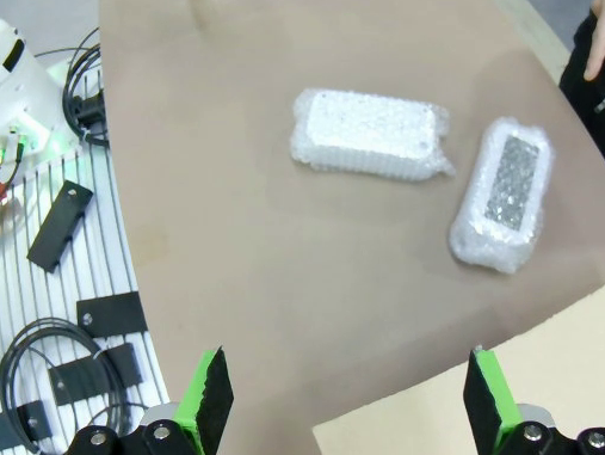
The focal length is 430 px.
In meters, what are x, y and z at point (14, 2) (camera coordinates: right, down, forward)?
(-1.780, -1.375, 1.973)

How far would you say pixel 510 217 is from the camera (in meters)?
0.400

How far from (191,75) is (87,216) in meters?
0.292

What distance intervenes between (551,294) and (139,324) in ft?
1.743

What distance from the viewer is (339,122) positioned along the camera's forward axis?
445mm

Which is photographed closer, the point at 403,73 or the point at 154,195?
the point at 154,195

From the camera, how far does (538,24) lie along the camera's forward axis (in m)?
1.672

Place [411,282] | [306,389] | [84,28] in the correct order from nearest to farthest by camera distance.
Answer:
[306,389]
[411,282]
[84,28]

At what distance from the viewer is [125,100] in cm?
54.0

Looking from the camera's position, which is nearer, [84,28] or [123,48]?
[123,48]

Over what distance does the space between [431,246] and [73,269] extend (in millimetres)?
531

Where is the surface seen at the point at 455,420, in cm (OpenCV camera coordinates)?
(10.9, 14.0, 27.7)

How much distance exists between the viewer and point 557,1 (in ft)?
5.677

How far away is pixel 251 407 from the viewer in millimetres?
403

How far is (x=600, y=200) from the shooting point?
1.481 ft

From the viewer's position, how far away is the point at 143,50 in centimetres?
57.0

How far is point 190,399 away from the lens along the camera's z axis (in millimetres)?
109

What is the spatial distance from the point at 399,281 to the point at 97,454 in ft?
1.256

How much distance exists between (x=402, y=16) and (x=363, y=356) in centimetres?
46.5

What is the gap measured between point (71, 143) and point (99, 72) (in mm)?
162

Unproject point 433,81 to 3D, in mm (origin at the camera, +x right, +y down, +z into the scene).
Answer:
(167, -188, 519)

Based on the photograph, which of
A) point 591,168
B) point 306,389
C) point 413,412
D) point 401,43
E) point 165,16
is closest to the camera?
point 413,412
